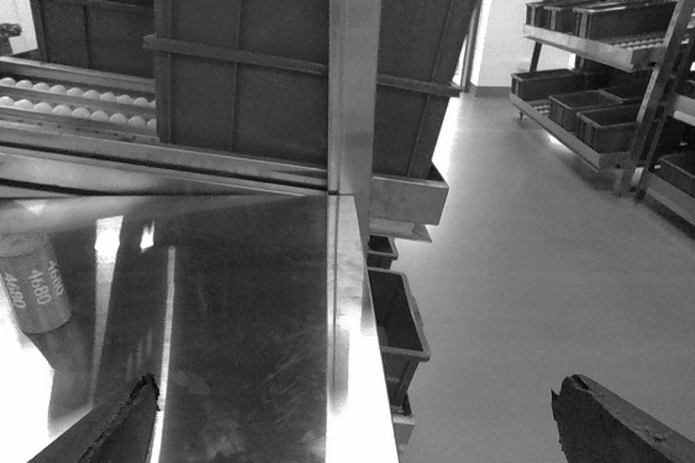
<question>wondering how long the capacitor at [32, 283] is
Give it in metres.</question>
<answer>~0.092 metres</answer>
